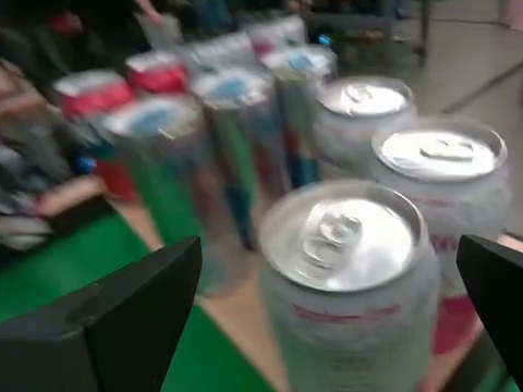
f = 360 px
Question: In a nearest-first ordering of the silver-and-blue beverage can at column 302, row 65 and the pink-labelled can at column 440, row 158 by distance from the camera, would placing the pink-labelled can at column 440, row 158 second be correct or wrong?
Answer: wrong

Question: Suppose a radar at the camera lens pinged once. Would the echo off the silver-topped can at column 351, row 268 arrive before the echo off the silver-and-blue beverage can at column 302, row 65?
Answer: yes

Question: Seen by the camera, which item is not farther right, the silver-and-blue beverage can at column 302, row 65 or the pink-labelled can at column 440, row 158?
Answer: the silver-and-blue beverage can

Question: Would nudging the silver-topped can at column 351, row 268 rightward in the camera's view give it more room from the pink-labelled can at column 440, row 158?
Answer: no

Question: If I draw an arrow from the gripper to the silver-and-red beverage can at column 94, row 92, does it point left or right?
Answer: left

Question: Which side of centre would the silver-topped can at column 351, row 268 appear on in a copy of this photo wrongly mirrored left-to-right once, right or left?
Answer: left

